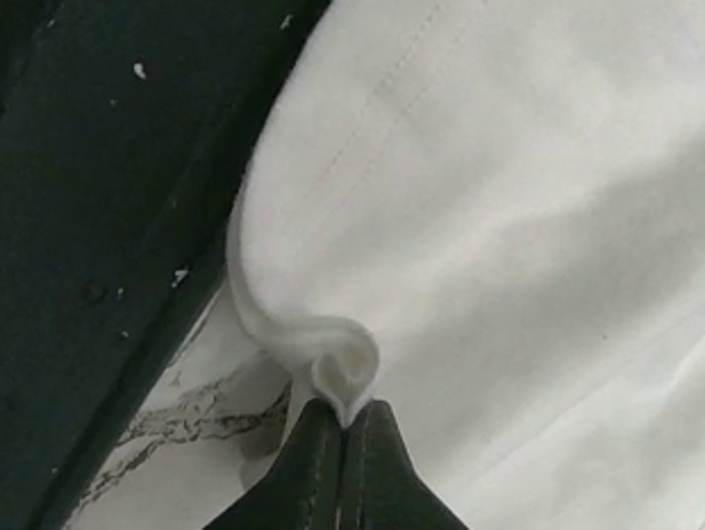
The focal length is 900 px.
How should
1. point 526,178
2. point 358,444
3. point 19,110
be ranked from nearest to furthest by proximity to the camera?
point 358,444 → point 19,110 → point 526,178

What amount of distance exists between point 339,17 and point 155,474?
94 mm

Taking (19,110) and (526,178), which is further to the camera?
(526,178)

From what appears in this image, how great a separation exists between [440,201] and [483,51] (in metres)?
0.028

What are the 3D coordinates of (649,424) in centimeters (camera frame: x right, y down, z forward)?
(6.6, 3.5, 19.4)

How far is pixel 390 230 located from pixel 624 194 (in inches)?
1.83

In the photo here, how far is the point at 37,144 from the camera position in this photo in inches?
5.71

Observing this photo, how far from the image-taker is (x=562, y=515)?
0.656 ft

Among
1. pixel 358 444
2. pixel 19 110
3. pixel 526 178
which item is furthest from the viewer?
pixel 526 178

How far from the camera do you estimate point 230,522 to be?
9.4 centimetres

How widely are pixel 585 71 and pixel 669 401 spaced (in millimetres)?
79

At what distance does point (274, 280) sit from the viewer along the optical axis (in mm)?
159

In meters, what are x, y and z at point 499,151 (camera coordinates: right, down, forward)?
(0.027, -0.020, 0.161)

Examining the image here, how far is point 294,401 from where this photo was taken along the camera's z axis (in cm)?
16.9

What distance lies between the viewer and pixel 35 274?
0.155 m

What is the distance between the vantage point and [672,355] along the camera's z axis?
0.187m

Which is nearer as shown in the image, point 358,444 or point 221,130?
point 358,444

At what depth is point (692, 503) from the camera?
0.205 m

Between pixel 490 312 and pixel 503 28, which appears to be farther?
pixel 490 312

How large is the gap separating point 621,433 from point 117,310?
4.36 inches

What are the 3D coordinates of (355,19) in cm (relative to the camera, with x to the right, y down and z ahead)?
(0.1, -4.0, 14.7)

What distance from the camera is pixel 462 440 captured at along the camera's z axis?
18.3cm

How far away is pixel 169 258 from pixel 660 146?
0.305 ft
